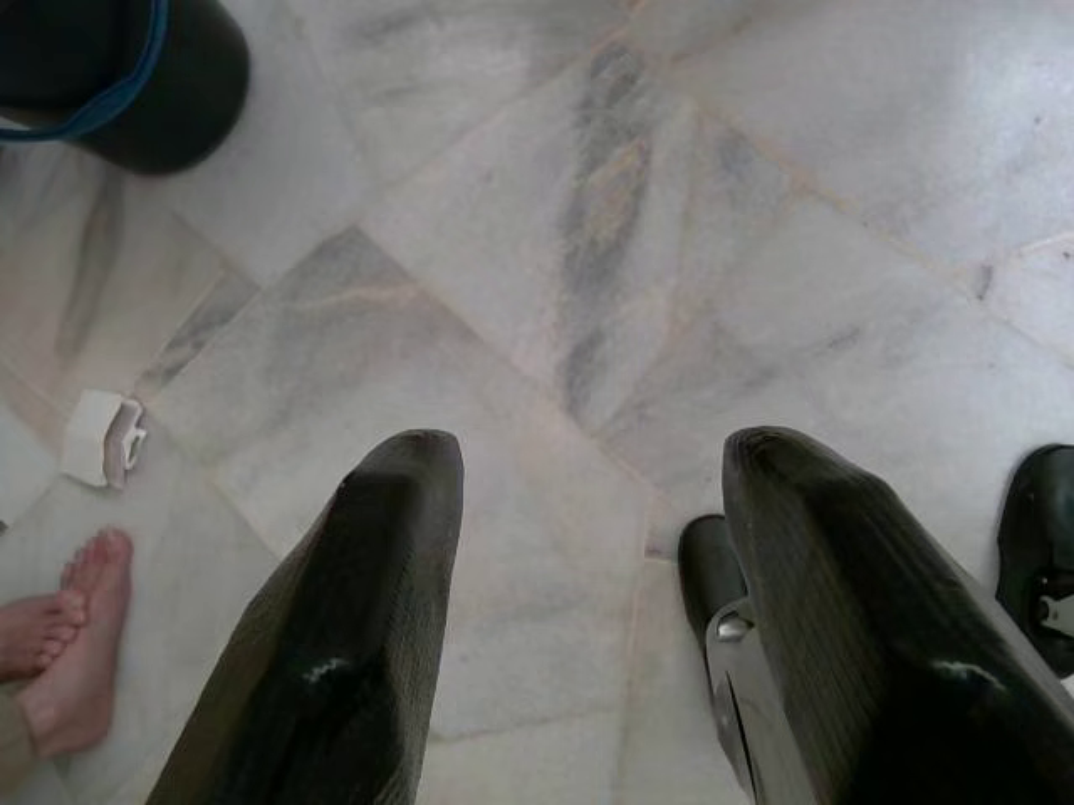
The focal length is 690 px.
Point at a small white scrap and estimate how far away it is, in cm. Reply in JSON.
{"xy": [103, 440], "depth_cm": 79.4}
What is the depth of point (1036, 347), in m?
0.601
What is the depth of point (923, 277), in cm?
62.5
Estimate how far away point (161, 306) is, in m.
0.825
